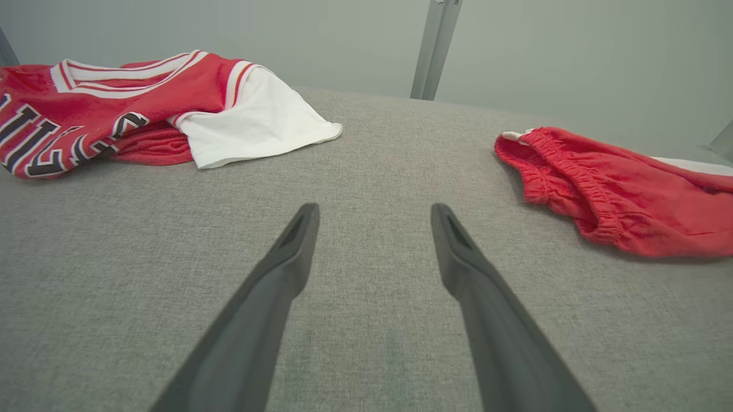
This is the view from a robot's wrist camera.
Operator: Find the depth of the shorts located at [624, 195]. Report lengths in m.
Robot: It's roughly 0.224 m from the lens.
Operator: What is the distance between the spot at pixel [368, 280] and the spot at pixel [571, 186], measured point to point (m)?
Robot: Approximately 0.191 m.
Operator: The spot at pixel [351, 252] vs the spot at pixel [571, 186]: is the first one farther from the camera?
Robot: no
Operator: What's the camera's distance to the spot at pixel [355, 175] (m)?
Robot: Its depth is about 0.235 m.
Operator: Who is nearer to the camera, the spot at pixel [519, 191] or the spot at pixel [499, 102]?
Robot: The spot at pixel [519, 191] sits closer.
